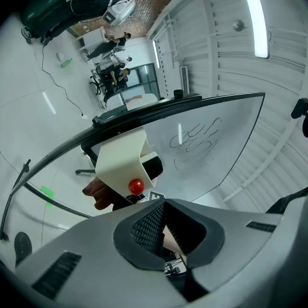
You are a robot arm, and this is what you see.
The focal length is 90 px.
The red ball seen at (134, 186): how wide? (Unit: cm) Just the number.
2.9
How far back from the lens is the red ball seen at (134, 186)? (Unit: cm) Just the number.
16.0
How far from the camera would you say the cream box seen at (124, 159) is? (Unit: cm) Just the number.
14.4
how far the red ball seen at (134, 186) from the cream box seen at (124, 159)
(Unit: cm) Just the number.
5.5
